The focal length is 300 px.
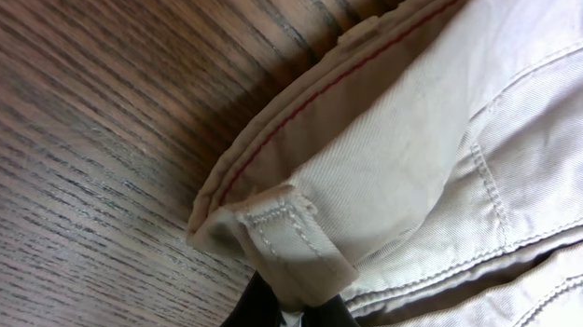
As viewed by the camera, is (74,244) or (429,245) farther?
(429,245)

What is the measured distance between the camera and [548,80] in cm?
10.2

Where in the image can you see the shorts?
[413,136]

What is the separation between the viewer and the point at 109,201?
85mm

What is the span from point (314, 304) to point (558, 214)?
0.403 ft

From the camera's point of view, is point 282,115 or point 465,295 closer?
point 282,115

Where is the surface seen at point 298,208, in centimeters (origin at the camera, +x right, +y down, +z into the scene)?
(0.1, 1.0, 6.9)

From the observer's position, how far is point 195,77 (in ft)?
0.258

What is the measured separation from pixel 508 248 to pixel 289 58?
4.73 inches

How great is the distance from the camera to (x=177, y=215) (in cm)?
9.1

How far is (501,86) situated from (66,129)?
0.129 m

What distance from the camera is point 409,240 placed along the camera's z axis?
11.3 centimetres

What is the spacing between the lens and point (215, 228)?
0.078 m

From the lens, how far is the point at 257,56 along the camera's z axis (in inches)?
3.16

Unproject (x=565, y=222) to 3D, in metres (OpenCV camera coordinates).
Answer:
(0.118, 0.025, 0.128)

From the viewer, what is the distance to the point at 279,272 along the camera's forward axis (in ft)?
0.235

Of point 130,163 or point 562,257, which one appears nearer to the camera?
point 130,163

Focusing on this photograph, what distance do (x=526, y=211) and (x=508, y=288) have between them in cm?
4.1
